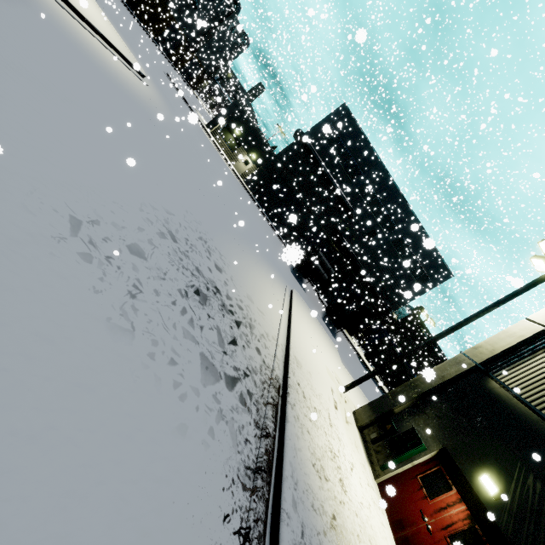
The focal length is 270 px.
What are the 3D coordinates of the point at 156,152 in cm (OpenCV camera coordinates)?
(-418, -430, 980)

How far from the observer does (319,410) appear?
7.82m

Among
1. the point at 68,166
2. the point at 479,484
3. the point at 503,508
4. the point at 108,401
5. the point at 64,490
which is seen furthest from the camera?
the point at 479,484

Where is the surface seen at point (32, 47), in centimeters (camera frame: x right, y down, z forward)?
(-550, -517, 625)

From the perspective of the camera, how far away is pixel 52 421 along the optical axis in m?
2.37

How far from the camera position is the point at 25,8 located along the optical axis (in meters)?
7.26

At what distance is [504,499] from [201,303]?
26.6ft

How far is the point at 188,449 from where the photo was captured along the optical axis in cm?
343

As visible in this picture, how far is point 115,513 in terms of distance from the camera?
237 cm

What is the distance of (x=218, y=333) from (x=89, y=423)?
10.9 ft

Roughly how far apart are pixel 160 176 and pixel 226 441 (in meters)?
7.75

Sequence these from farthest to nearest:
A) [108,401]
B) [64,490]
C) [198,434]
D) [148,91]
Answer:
1. [148,91]
2. [198,434]
3. [108,401]
4. [64,490]

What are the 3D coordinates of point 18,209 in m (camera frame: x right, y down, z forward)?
(-3.10, -0.76, 3.32)

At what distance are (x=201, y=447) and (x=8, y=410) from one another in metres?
2.23

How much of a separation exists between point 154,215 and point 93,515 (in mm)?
5712

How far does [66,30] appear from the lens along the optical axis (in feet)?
30.1

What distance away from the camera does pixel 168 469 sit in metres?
3.01

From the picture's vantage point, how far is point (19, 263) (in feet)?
9.63

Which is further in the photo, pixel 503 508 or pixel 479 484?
pixel 479 484

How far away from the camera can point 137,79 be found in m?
14.8

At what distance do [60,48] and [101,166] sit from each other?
510 centimetres

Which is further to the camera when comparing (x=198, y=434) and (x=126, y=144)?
(x=126, y=144)
